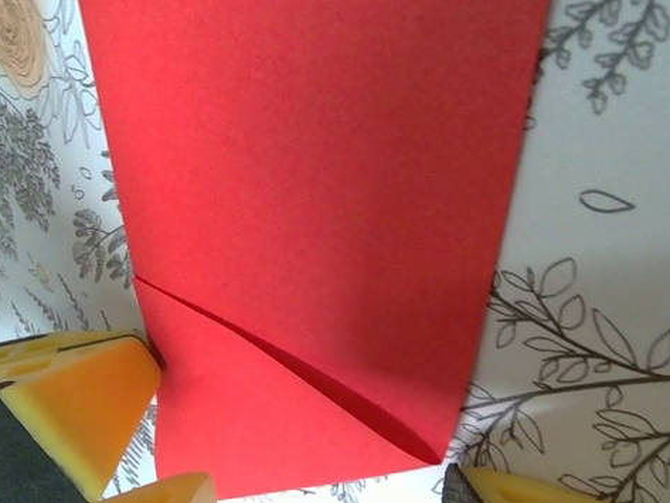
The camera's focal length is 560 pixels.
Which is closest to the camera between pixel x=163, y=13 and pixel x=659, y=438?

pixel x=659, y=438

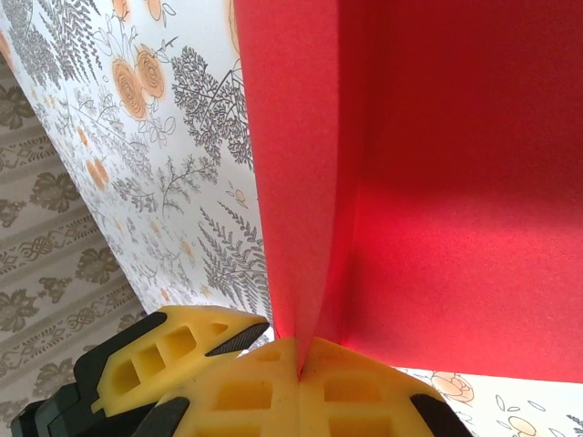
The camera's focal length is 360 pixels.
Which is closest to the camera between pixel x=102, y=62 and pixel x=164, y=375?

pixel x=164, y=375

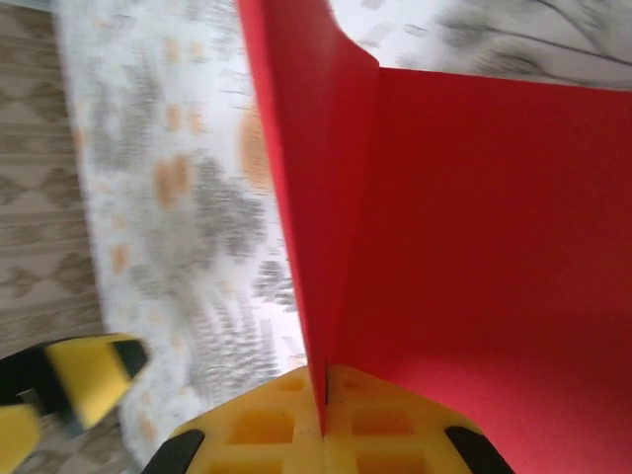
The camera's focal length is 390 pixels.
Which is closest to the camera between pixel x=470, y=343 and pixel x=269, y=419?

pixel x=269, y=419

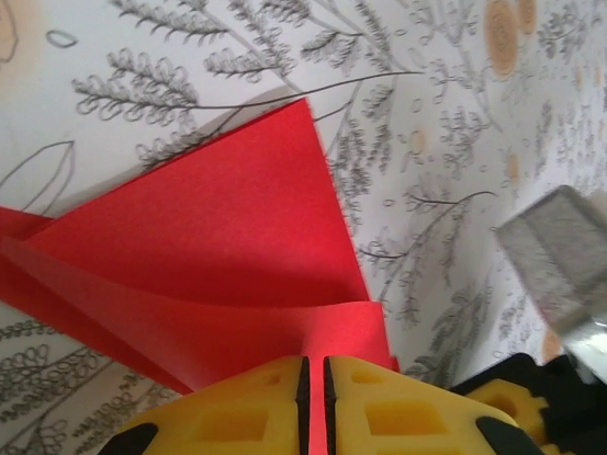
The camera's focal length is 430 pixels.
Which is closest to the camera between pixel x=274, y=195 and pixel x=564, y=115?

pixel x=274, y=195

